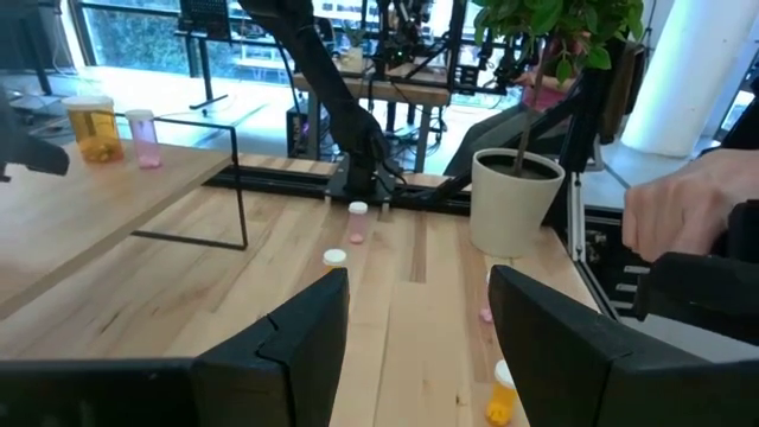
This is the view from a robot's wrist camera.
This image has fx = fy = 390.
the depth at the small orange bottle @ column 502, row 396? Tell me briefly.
It's about 33.5 centimeters away.
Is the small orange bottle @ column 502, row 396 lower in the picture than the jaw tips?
Yes.
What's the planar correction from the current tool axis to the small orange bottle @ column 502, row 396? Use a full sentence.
It's 9.4 centimeters to the right and 20.7 centimeters down in the gripper's frame.
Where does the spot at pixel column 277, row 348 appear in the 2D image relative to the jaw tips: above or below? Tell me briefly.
In the 2D image, the spot at pixel column 277, row 348 is below the jaw tips.
